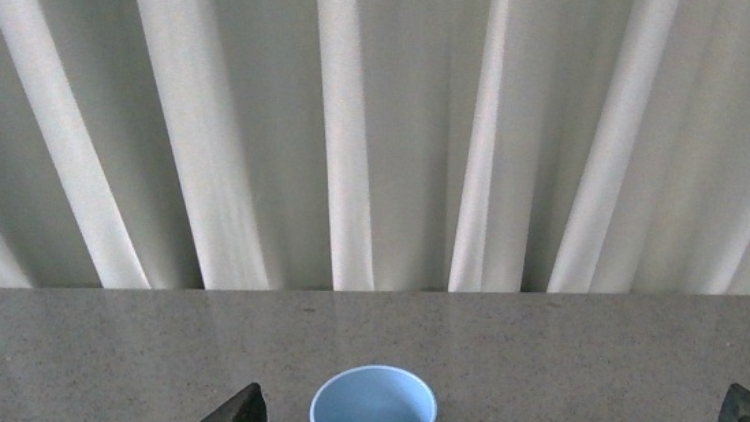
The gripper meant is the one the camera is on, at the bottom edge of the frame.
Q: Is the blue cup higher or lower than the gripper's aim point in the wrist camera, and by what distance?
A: Down by 8 inches.
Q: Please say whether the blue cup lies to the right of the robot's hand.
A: No.
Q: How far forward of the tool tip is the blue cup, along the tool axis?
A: Roughly 8 inches.
